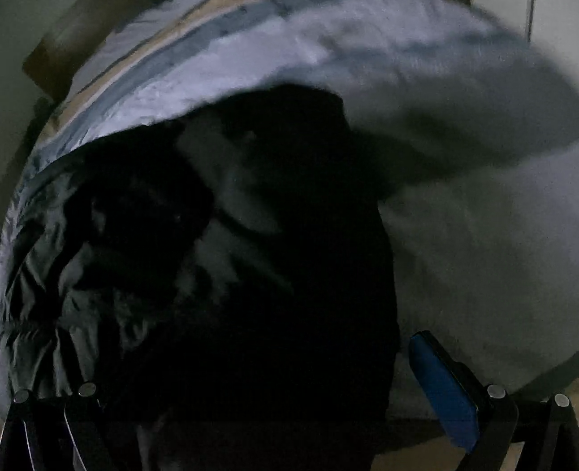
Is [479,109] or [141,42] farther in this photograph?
[141,42]

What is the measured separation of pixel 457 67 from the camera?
0.867ft

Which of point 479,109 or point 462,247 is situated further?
point 479,109

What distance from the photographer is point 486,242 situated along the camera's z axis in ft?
0.598

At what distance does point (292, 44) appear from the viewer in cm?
39.9

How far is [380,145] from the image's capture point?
0.250 metres

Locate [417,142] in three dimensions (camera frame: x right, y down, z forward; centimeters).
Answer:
(12.4, -9.2, 23.8)

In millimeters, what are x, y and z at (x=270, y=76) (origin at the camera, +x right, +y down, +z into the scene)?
(-29, -240, 367)

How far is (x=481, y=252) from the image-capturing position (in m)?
0.180

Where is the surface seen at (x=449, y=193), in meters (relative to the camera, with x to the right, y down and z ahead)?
(0.138, -0.038, 0.209)

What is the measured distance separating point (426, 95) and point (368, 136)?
9.8 centimetres

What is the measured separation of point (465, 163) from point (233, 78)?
377mm

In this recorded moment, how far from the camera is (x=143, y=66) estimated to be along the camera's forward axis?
0.680 metres

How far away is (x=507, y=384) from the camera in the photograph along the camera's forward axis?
0.133 metres

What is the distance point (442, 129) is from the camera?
0.235 m

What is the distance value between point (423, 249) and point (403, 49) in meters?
0.309

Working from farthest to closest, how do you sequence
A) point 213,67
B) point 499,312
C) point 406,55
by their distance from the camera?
point 213,67
point 406,55
point 499,312

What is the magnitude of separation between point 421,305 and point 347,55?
0.347 metres

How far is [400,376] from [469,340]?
0.058 meters

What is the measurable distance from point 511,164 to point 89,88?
142.9 cm

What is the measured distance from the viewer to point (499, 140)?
8.28 inches

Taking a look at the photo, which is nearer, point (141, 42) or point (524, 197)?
point (524, 197)

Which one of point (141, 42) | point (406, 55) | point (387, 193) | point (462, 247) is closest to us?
point (462, 247)
